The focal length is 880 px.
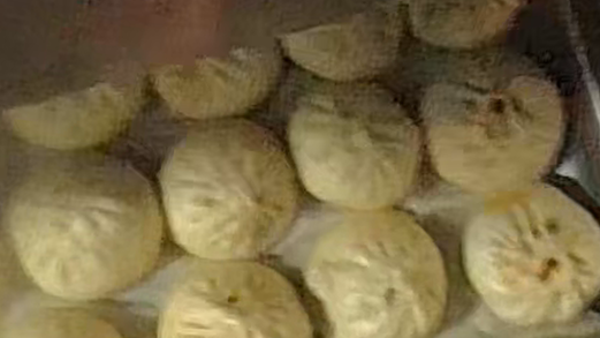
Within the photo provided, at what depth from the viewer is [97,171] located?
0.501 meters

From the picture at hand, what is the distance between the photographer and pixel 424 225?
21.04 inches

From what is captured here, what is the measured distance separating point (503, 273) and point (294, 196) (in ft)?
0.436

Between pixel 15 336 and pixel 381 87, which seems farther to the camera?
pixel 381 87

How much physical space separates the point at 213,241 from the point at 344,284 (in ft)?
0.263

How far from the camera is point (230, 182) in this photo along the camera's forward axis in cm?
49.3

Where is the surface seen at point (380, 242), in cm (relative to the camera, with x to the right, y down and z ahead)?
(4.7, 4.3, 50.9)

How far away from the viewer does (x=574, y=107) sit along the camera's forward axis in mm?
546

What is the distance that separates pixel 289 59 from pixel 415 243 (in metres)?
0.133

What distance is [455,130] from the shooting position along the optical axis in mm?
532

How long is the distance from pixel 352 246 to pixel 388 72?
10.9 centimetres

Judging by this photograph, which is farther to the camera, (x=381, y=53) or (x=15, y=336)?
(x=381, y=53)

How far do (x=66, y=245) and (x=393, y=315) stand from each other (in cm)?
18.7

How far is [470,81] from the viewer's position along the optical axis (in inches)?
21.06

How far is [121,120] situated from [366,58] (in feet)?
0.494

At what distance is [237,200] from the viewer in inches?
19.43

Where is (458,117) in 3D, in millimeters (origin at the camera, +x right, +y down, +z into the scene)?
(96, -31, 531)

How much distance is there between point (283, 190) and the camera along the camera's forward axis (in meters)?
0.516

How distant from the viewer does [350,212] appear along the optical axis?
516mm

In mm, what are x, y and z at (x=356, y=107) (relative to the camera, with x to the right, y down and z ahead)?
(34, -37, 526)
